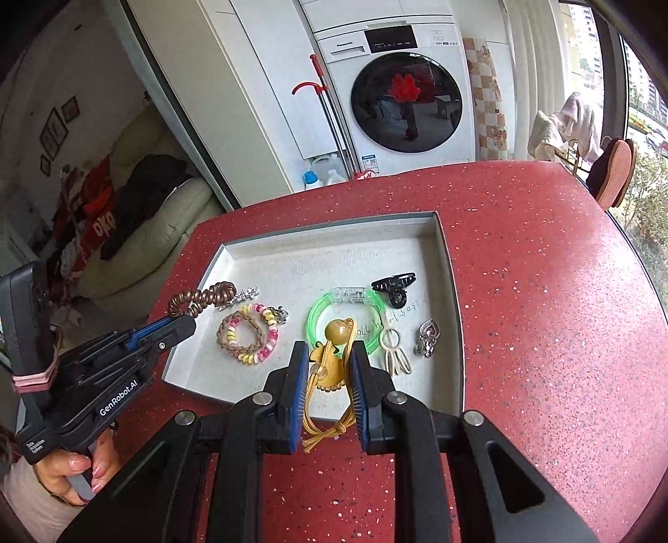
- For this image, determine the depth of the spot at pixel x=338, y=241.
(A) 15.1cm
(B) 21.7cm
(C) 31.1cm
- (C) 31.1cm
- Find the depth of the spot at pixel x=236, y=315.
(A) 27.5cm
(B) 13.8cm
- (A) 27.5cm
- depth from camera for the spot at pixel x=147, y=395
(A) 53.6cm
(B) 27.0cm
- (B) 27.0cm
